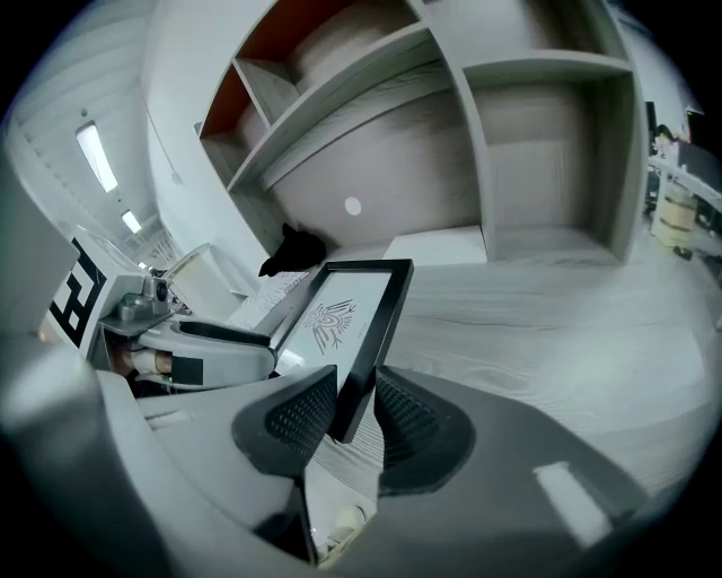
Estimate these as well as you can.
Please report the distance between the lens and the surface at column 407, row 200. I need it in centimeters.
34.8 centimeters
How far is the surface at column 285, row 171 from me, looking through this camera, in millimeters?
414 millimeters
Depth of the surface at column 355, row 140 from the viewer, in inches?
11.8 inches
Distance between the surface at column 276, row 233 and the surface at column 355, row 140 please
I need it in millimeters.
395 millimeters
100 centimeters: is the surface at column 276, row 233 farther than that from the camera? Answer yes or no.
no
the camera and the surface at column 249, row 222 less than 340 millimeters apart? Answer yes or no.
no
